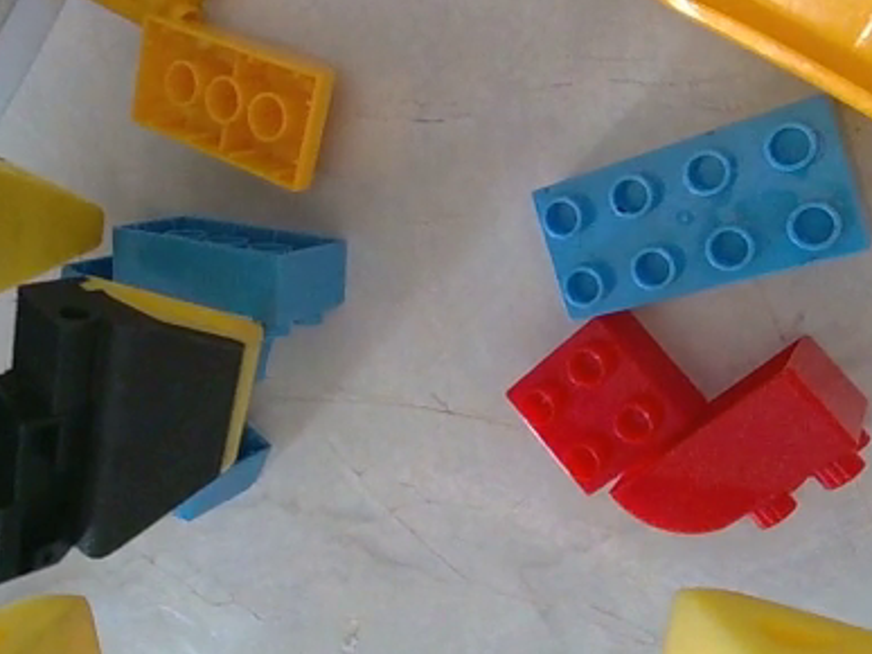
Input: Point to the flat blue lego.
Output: (701, 204)
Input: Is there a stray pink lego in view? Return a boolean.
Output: false
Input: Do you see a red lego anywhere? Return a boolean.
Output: true
